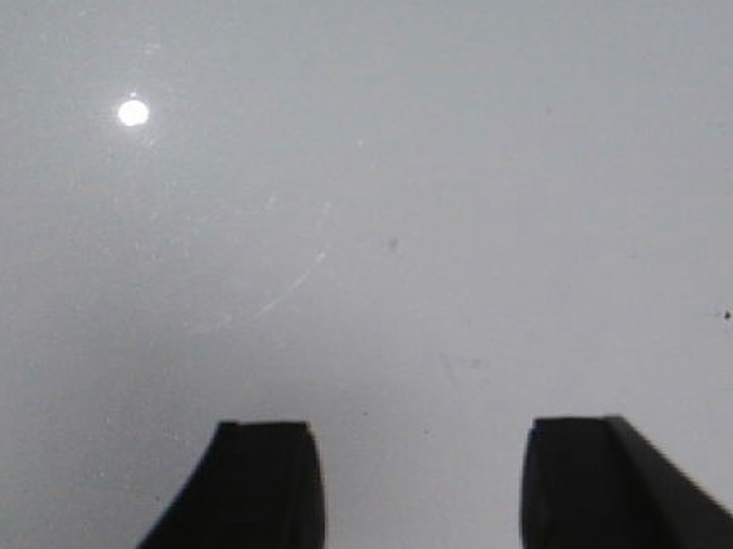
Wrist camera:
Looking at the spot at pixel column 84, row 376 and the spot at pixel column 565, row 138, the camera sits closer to the spot at pixel column 84, row 376.
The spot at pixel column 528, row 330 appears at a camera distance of 35.4 cm.
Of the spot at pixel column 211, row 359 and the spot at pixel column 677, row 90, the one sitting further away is the spot at pixel column 677, row 90.
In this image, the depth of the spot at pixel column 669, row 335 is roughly 35.9 cm.
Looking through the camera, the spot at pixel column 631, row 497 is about 9.3 cm away.
